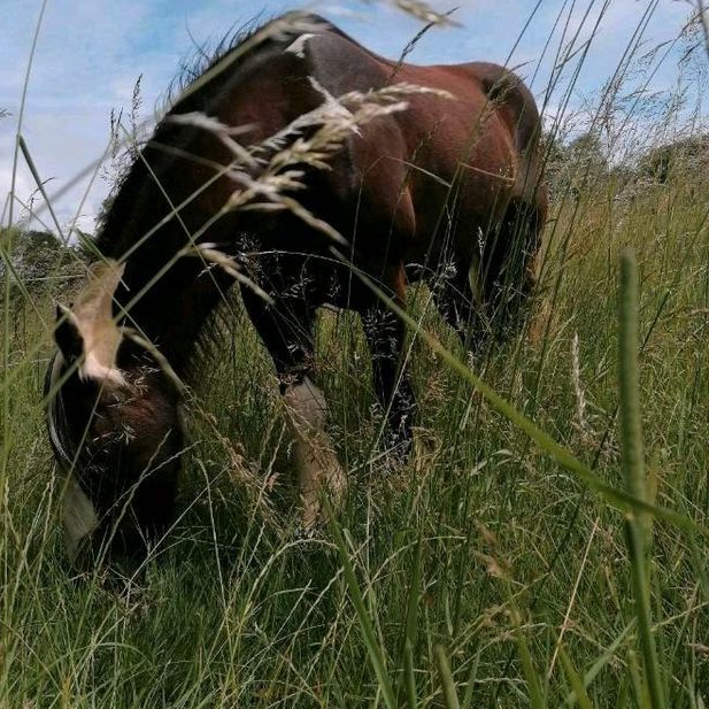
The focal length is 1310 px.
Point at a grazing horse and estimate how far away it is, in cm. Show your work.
Position in the image: (294, 240)
Endpoints: (55, 452), (496, 66)
Apparent span = sqrt((496 - 55)**2 + (452 - 66)**2) = 586 px
Real span ~ 150.0 cm
Depth = focal length * real span / apparent span = 1310 * 150.0 / 586 = 335.3 cm
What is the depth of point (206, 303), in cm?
343.3
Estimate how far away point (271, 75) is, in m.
3.59
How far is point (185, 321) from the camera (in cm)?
340.1
